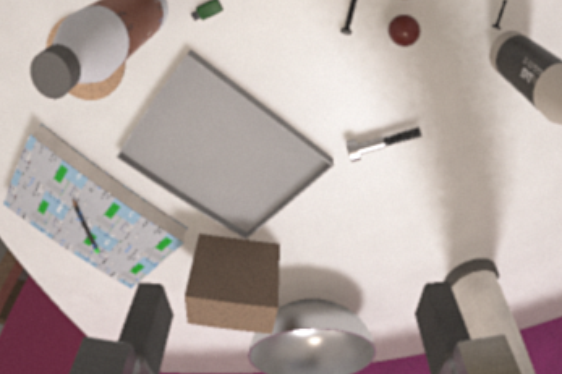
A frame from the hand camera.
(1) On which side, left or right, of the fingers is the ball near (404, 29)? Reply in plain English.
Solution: I'd say right.
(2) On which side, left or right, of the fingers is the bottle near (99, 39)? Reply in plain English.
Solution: I'd say left.
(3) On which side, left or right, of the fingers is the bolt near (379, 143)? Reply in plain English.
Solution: I'd say right.
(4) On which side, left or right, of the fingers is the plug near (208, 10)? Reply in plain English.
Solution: I'd say left.
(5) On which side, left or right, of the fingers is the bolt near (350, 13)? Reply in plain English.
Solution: I'd say right.
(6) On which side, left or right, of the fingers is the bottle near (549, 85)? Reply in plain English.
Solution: I'd say right.
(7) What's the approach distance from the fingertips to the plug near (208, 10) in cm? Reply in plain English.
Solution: Estimated 25.7 cm.
